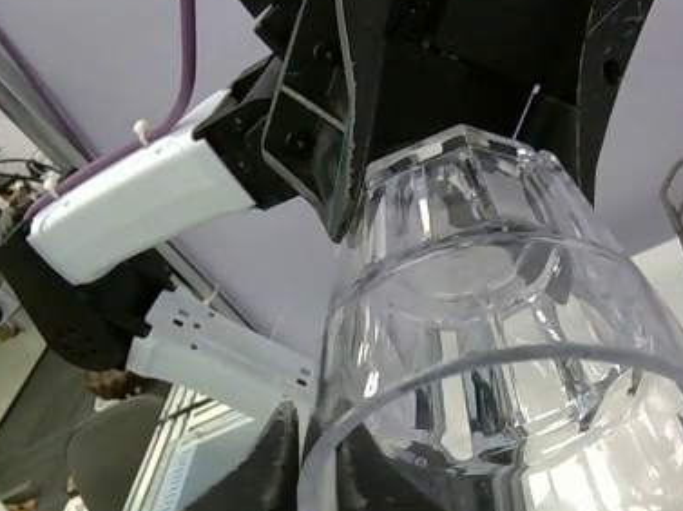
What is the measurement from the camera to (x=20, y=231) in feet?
1.491

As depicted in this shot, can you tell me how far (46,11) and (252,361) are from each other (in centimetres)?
44.2

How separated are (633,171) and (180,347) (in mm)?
507

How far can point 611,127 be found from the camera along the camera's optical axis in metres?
0.723

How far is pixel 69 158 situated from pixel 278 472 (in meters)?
0.759

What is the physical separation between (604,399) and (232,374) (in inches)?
15.49

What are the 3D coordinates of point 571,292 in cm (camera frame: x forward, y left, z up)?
(12.2, -3.9, -0.7)

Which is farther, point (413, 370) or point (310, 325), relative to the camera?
point (310, 325)

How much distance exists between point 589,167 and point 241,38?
55.1 cm

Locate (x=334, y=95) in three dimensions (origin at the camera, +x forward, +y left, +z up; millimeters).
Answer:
(229, 2, 50)

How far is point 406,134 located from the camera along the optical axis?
253 mm

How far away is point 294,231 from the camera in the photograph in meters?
0.842

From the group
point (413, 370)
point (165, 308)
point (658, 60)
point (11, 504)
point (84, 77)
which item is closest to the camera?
point (413, 370)

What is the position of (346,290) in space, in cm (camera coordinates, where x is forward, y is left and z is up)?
(14.7, -0.1, -0.8)

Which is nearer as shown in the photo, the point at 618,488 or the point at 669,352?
the point at 669,352

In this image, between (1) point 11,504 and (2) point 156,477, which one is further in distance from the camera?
(1) point 11,504

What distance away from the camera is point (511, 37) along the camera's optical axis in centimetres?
24.6

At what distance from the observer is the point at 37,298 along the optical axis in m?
0.469

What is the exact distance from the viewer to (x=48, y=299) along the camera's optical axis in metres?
0.468

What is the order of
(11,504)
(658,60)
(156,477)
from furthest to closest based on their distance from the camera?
(11,504) → (156,477) → (658,60)

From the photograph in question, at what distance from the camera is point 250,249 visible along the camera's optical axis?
0.869 metres

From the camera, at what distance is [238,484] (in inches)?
3.83

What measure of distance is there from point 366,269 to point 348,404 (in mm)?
35
